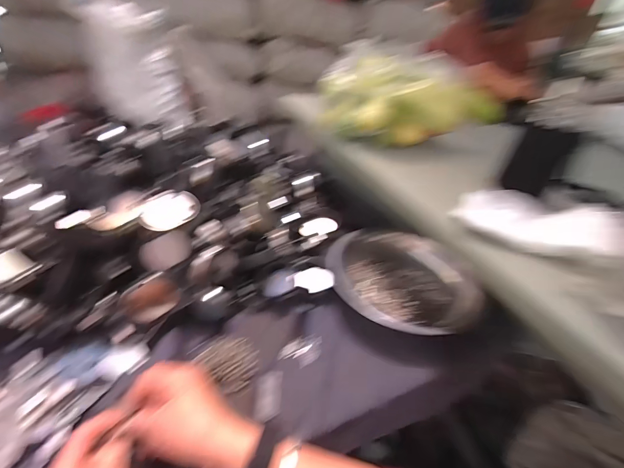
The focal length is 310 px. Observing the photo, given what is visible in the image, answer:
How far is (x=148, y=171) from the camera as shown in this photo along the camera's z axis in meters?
0.51

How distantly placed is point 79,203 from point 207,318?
24.5 cm

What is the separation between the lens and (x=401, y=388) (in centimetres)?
44.0

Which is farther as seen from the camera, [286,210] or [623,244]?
[286,210]

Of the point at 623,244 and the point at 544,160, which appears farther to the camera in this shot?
the point at 544,160

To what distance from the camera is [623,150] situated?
0.71m

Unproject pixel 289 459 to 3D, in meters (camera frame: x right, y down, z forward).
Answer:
(-0.022, 0.209, 0.292)

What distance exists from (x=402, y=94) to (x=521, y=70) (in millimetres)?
810

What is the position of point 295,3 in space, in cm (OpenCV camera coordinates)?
(-13.6, -179.2, 238.0)

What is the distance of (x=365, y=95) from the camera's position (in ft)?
2.23

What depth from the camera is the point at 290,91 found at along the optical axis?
269.0 cm

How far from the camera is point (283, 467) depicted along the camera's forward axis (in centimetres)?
28.7

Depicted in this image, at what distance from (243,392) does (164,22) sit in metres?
2.17

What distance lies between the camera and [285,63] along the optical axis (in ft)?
8.41

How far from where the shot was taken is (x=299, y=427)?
1.271 feet

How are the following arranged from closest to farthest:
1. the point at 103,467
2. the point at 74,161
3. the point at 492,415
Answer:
1. the point at 103,467
2. the point at 74,161
3. the point at 492,415

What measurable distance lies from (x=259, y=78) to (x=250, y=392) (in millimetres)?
2652

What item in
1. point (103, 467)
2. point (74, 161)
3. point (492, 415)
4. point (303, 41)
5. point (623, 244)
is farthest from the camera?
point (303, 41)

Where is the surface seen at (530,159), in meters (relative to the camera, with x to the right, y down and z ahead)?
(0.374, -0.128, 0.548)

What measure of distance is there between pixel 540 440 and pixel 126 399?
669 millimetres

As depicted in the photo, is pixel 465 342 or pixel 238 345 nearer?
pixel 238 345

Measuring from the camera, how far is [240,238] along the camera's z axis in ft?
1.74

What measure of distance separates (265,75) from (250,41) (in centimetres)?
26.9
